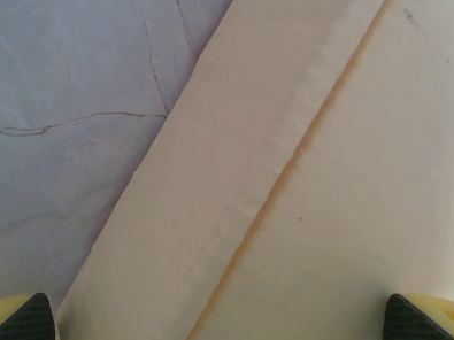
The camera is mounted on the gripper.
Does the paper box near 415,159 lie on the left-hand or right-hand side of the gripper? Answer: right
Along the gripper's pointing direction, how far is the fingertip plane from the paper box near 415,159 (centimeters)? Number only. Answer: 0.6
